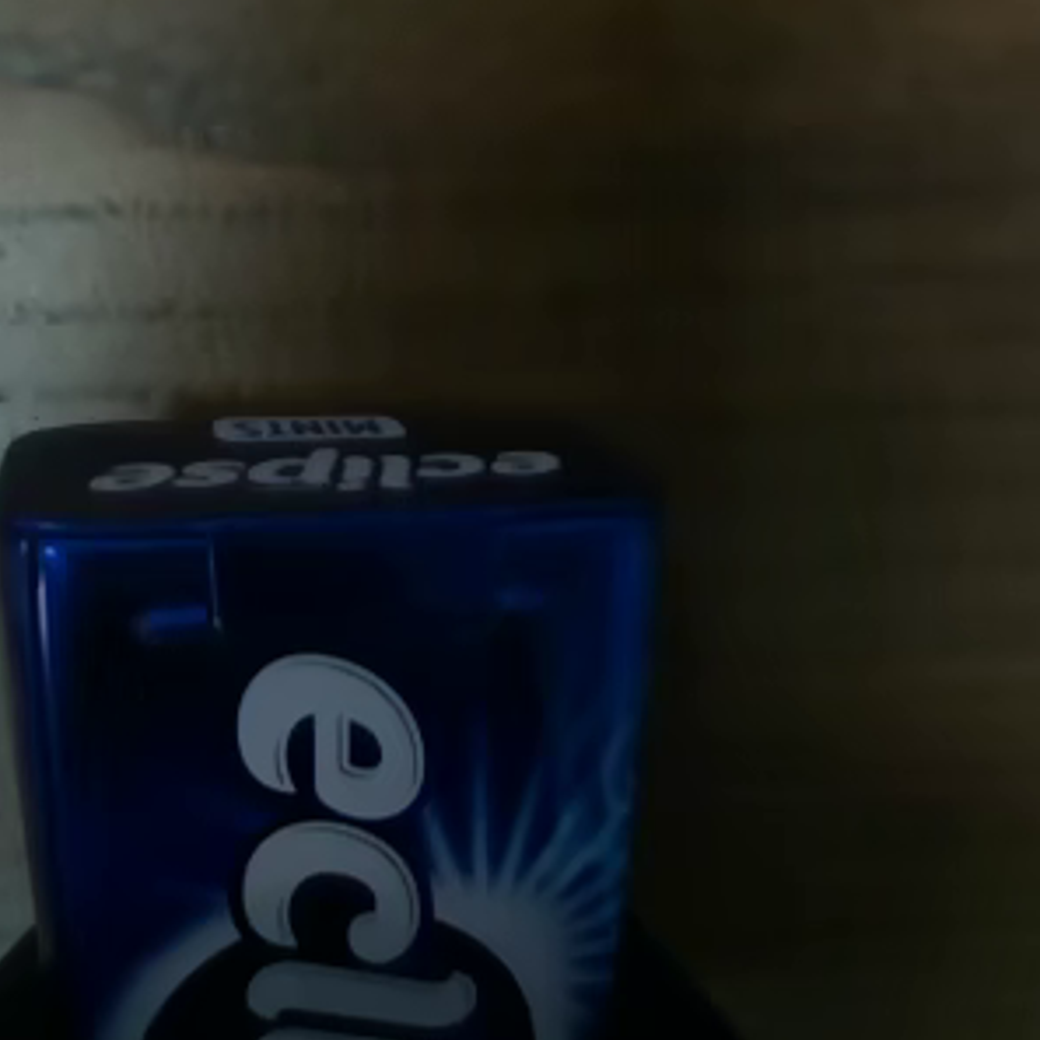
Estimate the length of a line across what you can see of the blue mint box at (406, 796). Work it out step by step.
Physical span: about 3.6 cm
Opposite edges: (26, 796), (632, 796)
Apparent span = 632 - 26 = 606 px
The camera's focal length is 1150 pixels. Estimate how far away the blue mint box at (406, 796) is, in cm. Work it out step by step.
Distance = focal length * physical span / apparent span = 1150 * 3.6 / 606 = 6.8 cm
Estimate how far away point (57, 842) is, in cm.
6.7
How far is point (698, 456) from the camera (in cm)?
9.3
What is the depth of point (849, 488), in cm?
9.4
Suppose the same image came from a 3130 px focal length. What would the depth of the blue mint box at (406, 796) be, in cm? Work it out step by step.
Distance = focal length * physical span / apparent span = 3130 * 3.6 / 606 = 18.6 cm
